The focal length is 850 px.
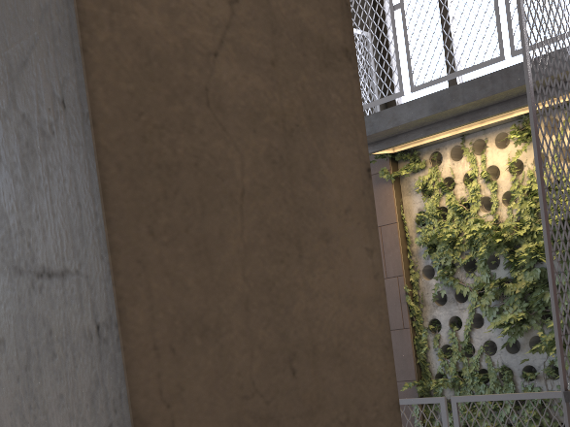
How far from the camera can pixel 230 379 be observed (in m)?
1.10

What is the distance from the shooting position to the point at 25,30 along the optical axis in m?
1.12

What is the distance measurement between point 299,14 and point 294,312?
0.45 meters

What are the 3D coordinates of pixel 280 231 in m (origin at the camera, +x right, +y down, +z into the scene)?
(-0.01, 0.03, 1.22)

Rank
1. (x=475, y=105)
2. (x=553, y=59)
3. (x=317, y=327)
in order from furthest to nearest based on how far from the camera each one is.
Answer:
(x=475, y=105) → (x=553, y=59) → (x=317, y=327)

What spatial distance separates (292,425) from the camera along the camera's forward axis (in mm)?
1168

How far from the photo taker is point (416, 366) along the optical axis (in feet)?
26.2

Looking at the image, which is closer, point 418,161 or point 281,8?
point 281,8

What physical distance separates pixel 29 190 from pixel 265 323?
355mm

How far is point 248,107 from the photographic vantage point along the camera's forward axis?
4.02ft

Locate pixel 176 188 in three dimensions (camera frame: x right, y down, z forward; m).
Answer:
(-0.14, -0.03, 1.10)

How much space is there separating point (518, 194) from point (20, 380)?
265 inches

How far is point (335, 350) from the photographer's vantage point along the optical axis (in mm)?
1262

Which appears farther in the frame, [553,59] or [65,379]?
[553,59]

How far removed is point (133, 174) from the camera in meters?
1.06

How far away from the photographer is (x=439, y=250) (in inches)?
312

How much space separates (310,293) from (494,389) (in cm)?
669

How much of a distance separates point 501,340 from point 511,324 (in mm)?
257

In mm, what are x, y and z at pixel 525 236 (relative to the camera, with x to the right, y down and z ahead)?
(2058, 200, 7360)

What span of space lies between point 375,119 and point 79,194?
6.36 metres

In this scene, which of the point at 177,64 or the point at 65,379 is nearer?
the point at 65,379

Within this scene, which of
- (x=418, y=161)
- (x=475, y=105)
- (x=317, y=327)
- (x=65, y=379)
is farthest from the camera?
(x=418, y=161)

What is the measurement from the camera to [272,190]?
123 cm
